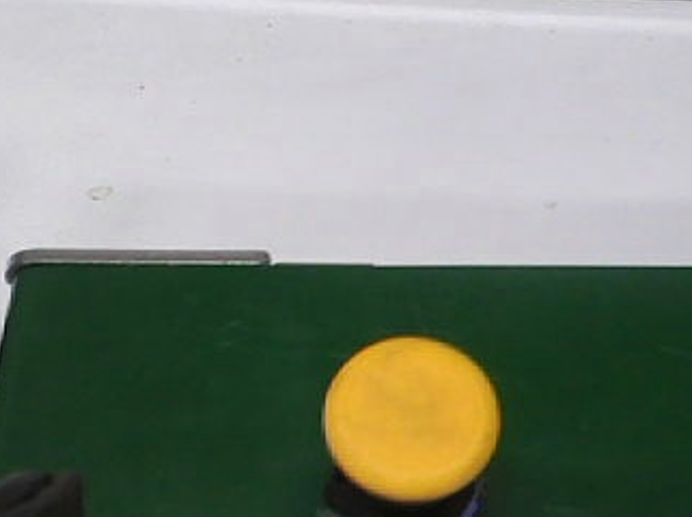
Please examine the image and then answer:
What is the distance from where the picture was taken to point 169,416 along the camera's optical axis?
0.996ft

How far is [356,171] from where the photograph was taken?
428mm

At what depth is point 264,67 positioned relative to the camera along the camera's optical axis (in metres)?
0.46

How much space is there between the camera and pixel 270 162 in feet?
1.41

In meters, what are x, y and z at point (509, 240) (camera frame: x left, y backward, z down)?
(-0.064, -0.411, -0.007)

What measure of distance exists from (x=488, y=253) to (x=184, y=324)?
0.456 feet

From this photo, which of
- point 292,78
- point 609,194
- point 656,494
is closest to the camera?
point 656,494

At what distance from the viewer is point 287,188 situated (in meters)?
0.42

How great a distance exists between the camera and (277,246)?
410 mm

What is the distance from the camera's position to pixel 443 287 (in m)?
0.32

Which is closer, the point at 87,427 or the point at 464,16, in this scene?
the point at 87,427

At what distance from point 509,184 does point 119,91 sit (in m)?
0.17

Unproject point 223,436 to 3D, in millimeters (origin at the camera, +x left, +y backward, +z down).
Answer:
(35, -300, 50)

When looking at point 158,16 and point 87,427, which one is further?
point 158,16

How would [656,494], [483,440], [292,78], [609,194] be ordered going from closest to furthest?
[483,440] → [656,494] → [609,194] → [292,78]

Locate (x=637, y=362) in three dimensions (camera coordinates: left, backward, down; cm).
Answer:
(-8.7, -31.0, 3.1)

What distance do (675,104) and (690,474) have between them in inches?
8.07

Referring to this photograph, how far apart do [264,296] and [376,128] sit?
14.0 cm

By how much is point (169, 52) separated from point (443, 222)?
0.14 metres

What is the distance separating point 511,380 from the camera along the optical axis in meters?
0.31

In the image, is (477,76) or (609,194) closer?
(609,194)

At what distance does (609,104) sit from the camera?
447mm

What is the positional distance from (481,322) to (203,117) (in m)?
0.18
